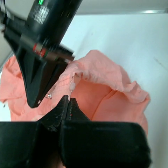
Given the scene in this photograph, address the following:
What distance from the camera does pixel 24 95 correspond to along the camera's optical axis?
47.3 cm

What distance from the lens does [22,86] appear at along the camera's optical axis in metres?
0.498

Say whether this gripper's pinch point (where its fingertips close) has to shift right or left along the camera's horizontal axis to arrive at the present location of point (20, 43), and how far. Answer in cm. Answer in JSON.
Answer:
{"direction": "left", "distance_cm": 6.9}

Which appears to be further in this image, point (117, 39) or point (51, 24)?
point (117, 39)

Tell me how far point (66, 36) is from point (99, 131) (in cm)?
63.4

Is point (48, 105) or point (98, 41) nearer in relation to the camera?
point (48, 105)

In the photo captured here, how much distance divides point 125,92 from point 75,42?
1.109ft

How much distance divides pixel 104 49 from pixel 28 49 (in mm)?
385

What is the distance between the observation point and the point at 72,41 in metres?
0.588

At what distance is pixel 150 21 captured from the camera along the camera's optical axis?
53.0cm

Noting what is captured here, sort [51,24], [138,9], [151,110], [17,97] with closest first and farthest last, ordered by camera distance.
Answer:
[51,24] < [151,110] < [17,97] < [138,9]

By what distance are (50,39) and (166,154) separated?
342 mm

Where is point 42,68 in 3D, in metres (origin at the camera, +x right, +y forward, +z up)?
(-0.055, 0.180, 0.020)

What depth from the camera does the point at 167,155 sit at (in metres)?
0.314

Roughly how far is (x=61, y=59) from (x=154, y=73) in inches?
12.98

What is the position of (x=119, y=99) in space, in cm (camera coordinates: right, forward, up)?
(9.7, 38.9, -4.4)

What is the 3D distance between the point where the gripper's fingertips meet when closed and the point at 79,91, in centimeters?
25.7

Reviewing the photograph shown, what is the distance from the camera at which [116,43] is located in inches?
20.46

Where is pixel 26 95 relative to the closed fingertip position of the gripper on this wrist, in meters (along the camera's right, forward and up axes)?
(-0.071, 0.056, 0.001)

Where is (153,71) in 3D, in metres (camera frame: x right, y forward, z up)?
(0.209, 0.425, 0.037)

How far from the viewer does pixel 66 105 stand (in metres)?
0.116

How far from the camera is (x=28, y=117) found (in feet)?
1.257

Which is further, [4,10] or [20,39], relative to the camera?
[4,10]

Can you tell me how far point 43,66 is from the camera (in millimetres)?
178

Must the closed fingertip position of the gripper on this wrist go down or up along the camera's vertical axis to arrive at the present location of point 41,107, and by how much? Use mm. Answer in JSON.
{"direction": "down", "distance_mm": 49}

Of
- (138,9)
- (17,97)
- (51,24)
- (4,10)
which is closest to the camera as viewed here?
(51,24)

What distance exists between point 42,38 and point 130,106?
29.6 centimetres
